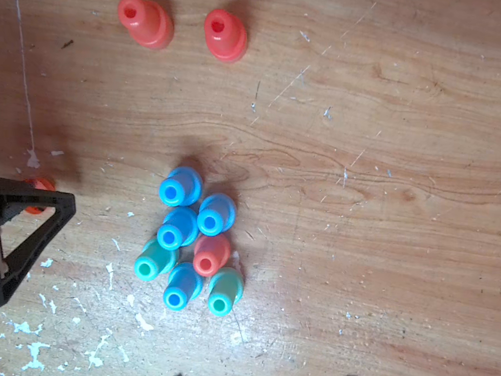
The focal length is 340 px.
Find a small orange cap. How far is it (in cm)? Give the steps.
Position in the image: (143, 16)
Edges: (130, 35), (160, 6)
Size in pixels = √((160 − 130)² + (35 − 6)²) = 42 px
True size ≈ 2.5 cm
Distance from the camera = focal length × true size ÷ size in pixels = 340 × 2.5 ÷ 42 = 20.2 cm
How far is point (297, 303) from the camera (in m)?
0.262
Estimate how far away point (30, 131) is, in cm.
25.2
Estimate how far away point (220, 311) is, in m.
0.231
